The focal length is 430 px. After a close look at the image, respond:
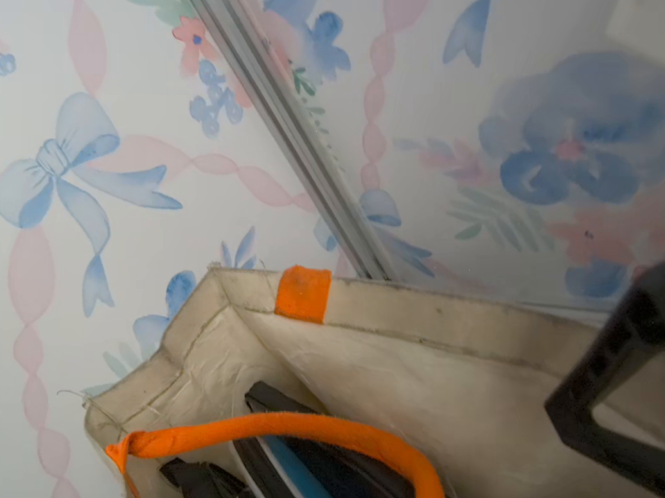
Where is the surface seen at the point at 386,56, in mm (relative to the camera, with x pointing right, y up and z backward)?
(45, 172, -451)

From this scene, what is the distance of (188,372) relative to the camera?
0.966 feet

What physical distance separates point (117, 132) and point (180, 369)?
10.31 inches

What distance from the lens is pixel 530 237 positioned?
51.5 cm

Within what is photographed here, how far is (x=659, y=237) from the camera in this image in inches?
17.64

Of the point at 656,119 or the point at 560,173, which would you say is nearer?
the point at 656,119

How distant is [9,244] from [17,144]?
0.286ft

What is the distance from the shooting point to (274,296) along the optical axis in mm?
292

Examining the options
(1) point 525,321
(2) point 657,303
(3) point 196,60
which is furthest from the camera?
(3) point 196,60

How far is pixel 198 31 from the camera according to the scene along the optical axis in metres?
0.487

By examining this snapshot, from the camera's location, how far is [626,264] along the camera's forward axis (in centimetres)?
48.2

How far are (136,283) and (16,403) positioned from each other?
6.23 inches

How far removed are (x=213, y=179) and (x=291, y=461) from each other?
0.342 m

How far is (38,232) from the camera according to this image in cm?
36.6

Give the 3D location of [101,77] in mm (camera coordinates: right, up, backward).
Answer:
(-235, 163, -411)

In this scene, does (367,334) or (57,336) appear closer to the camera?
(367,334)

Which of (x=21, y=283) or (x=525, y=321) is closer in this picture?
(x=525, y=321)

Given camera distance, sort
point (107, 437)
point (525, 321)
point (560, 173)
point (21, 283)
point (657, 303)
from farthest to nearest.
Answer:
1. point (560, 173)
2. point (21, 283)
3. point (107, 437)
4. point (525, 321)
5. point (657, 303)

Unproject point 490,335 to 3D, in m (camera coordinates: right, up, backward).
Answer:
(0.070, -0.039, -0.219)

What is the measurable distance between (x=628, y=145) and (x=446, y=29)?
0.167 meters

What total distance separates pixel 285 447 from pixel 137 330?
0.262 metres

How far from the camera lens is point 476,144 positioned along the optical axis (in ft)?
1.542

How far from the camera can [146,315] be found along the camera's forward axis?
1.448ft
